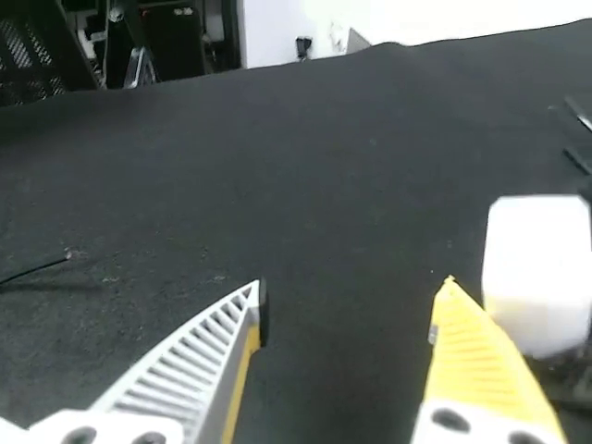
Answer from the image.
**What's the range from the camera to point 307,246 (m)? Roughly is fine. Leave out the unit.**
0.27

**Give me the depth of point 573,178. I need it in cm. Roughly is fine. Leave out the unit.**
32

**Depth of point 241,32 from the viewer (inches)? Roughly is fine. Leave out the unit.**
66

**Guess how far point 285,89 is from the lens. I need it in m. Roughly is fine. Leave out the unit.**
0.41

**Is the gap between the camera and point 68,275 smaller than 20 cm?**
No.

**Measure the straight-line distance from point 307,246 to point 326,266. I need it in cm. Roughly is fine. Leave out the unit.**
2

